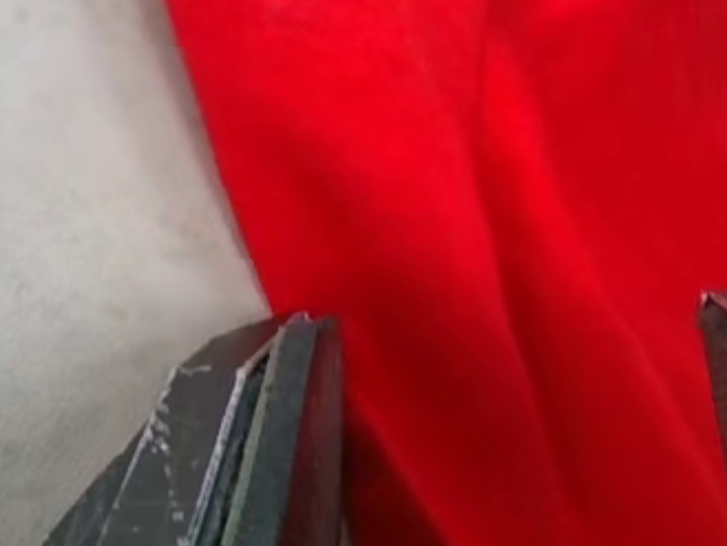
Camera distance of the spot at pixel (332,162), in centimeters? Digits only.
9.3

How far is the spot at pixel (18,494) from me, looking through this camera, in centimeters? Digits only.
8.1

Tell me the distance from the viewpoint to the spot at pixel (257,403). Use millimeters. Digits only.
70

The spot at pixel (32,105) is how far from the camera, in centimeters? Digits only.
9.7

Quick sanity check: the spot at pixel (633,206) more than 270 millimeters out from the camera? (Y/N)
N

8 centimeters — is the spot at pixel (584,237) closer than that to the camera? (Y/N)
N

